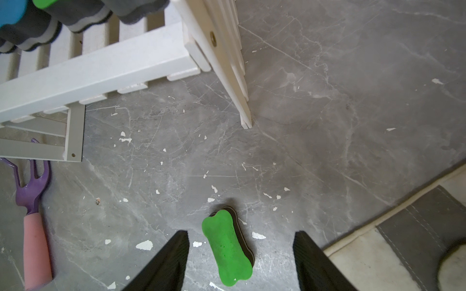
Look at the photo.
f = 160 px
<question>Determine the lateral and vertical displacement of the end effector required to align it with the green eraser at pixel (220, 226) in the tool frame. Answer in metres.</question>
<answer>0.020 m left; 0.071 m down.</answer>
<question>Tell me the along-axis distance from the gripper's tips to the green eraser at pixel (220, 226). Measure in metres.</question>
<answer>0.066 m.</answer>
